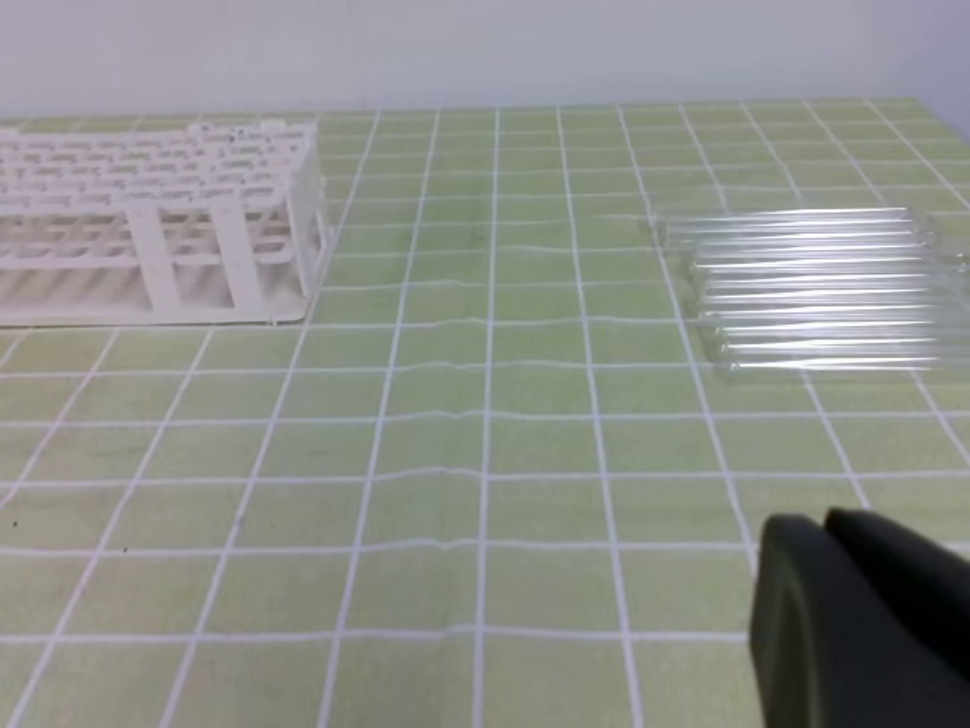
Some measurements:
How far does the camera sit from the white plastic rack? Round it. 44 centimeters.
